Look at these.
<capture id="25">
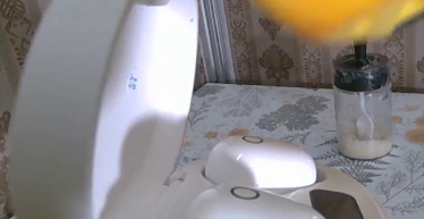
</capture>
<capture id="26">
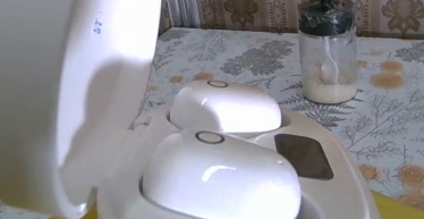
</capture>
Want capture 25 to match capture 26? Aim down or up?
Down.
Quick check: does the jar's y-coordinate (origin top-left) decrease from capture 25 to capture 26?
Yes.
